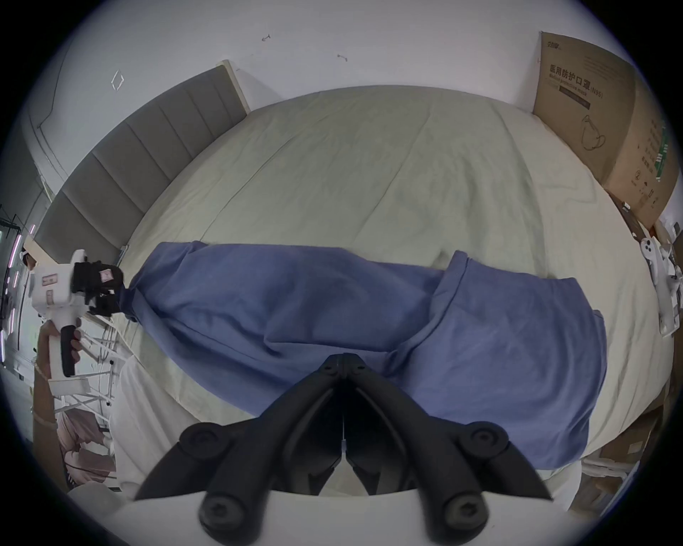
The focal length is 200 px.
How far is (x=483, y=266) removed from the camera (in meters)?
0.171

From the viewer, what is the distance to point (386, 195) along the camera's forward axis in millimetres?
247

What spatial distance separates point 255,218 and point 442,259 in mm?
255

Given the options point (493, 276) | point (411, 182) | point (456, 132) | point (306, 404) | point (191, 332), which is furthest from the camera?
point (456, 132)

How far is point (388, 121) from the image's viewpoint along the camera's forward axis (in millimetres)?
376

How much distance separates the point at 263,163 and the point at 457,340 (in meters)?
0.444

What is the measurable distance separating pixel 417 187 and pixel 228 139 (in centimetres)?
72.4

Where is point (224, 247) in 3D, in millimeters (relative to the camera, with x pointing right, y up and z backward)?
(-161, 36, -248)

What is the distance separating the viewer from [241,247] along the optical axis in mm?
242

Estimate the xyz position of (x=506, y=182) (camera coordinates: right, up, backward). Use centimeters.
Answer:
(25.8, 14.2, -22.5)

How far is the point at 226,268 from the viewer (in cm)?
22.4

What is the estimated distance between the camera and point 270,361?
171mm

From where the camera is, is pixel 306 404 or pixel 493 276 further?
pixel 493 276

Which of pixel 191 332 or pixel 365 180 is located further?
pixel 365 180

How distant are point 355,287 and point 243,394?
153 millimetres

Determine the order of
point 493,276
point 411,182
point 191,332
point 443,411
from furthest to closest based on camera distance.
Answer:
point 411,182, point 191,332, point 493,276, point 443,411

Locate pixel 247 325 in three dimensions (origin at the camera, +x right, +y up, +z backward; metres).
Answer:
(-0.096, -0.053, -0.188)

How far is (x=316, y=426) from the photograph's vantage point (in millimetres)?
61

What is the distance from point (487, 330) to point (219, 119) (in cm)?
117.4

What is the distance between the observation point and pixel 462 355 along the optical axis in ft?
0.447

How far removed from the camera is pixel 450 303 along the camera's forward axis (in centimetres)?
15.5

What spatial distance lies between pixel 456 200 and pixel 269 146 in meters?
0.430

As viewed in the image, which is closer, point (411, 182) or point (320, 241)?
point (320, 241)
